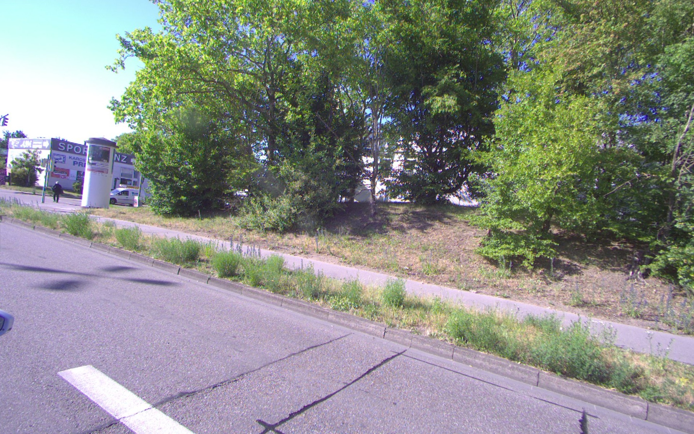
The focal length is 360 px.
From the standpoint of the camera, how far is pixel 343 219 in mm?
14566

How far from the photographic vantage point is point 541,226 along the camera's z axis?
412 inches

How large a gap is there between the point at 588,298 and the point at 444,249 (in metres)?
4.07

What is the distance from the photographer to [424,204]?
15.5m

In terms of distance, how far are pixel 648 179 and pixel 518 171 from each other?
9.93 feet

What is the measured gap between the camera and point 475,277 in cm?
936

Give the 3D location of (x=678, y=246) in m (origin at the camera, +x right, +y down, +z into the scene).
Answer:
(7.78, 0.44, 8.40)

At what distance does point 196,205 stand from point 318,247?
27.3 ft

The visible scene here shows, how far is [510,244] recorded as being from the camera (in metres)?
10.0

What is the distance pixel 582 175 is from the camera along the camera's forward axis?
9.07 m

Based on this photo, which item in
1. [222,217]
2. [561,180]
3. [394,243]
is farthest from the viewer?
[222,217]

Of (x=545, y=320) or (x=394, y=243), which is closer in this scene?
(x=545, y=320)

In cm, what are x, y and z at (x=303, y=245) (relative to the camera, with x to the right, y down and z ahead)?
(-152, 61, 1200)

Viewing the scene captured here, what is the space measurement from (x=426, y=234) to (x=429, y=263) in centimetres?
253

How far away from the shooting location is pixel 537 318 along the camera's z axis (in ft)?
19.2

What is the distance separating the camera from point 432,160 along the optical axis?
1543 centimetres

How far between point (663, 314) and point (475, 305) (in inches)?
155

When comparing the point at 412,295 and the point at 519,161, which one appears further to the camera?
the point at 519,161

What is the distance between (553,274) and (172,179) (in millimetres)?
15585

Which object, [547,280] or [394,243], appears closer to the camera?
[547,280]

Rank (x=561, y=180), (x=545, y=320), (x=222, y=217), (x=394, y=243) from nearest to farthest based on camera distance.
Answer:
(x=545, y=320) < (x=561, y=180) < (x=394, y=243) < (x=222, y=217)

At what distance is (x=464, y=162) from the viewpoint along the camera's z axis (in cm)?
1374

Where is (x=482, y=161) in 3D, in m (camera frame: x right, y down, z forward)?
(4.33, -2.04, 11.51)
